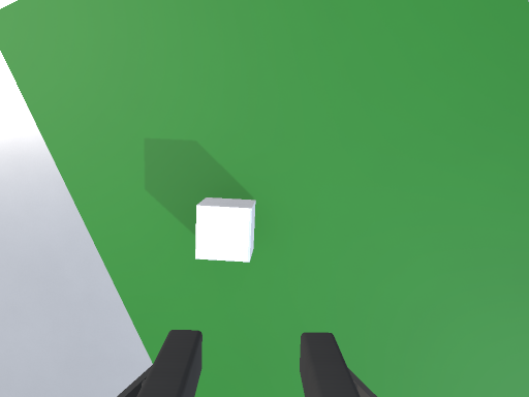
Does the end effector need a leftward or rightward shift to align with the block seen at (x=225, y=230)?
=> Left.
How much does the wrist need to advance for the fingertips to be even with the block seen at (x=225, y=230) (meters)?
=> 0.088 meters.
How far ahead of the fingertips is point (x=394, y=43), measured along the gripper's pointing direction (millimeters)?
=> 104 millimeters.
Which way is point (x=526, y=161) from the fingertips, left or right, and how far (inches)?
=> Right: 5.5 inches.
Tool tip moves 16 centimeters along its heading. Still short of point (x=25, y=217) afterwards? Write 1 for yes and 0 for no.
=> 0
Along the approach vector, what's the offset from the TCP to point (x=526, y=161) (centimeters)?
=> 10.2 centimeters.
